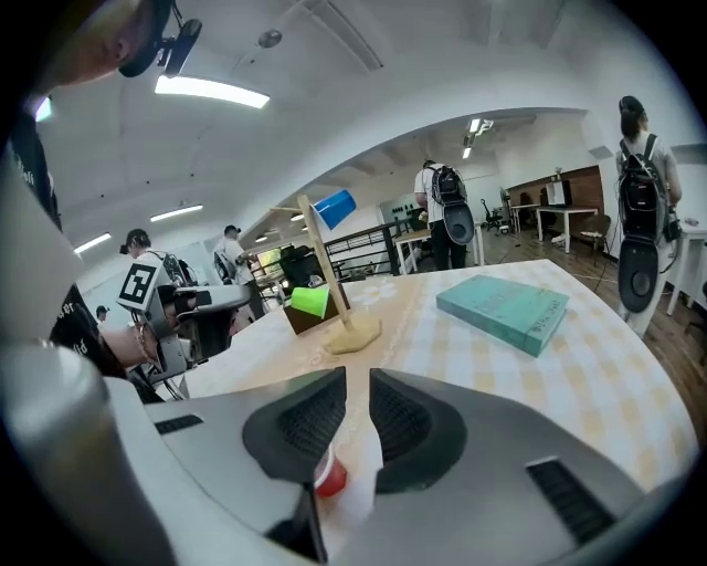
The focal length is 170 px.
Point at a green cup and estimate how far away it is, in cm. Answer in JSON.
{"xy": [307, 300], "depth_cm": 35.1}
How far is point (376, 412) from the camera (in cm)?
9.1
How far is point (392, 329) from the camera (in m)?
0.380
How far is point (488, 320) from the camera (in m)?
0.254
